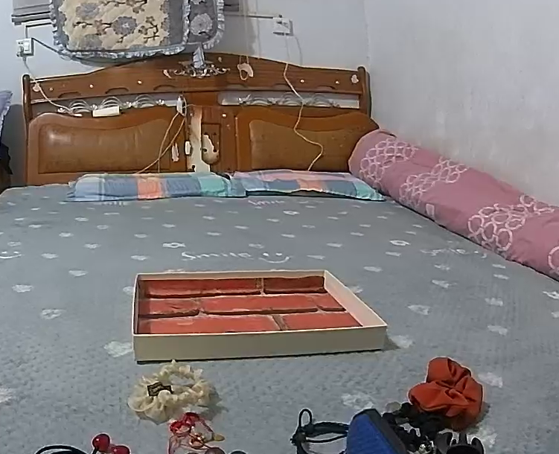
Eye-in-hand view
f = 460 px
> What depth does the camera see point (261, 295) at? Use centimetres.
Approx. 76.1 centimetres.
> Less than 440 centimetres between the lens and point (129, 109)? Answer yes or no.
Yes.
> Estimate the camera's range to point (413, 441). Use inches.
Approx. 15.4 inches.
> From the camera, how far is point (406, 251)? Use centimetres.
Approx. 114.2 centimetres.
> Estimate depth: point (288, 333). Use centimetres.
Approx. 55.3 centimetres.
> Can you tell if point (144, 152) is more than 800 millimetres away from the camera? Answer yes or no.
Yes.
